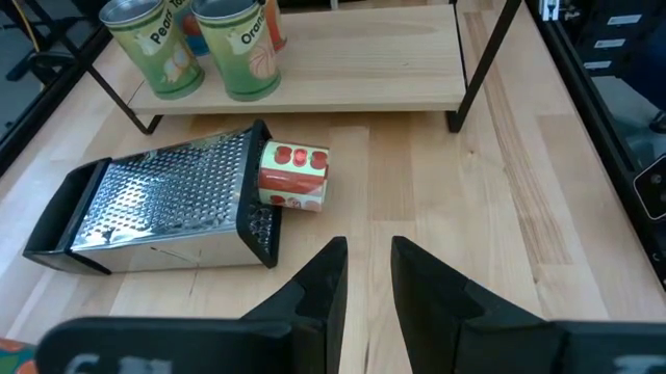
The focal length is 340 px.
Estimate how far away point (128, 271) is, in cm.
32.7
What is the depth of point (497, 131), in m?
0.38
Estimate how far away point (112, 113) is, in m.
0.49
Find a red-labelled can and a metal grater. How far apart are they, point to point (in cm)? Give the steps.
Red-labelled can: pixel (296, 176), depth ≈ 29.7 cm
Metal grater: pixel (156, 203), depth ≈ 29.4 cm
Difference in the image plane ≈ 12.5 cm
Depth difference = 29.7 − 29.4 = 0.3 cm
Total distance = √(difference in the image plane² + depth difference²) = √(12.5² + 0.3²) = 12.5 cm
